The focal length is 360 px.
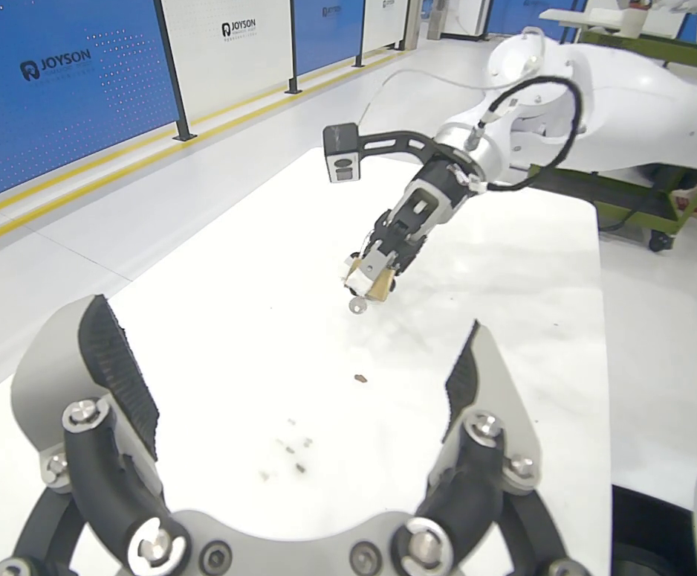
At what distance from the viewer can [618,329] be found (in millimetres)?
1395

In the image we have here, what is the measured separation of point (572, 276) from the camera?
0.547m

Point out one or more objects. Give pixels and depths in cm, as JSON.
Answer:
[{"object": "small silver key", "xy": [357, 304], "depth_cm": 36.9}]

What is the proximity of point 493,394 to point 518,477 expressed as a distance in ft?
0.076

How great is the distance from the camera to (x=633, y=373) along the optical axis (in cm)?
124.8

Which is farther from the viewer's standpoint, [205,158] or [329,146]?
[205,158]

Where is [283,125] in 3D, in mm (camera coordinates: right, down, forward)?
(-511, -1280, 2812)

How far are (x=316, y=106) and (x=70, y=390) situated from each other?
3.543m

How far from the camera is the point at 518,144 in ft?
1.205

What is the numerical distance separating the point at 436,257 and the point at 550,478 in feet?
1.066

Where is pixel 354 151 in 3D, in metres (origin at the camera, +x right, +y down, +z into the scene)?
(0.005, -0.128, 0.343)

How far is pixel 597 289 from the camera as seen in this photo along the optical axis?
20.78 inches

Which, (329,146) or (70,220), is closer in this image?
(329,146)

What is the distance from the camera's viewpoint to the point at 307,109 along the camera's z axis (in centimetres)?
316.5

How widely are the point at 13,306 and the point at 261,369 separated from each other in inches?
57.70

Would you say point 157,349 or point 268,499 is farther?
point 157,349

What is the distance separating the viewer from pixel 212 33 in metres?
2.438

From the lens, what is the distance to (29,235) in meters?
1.524
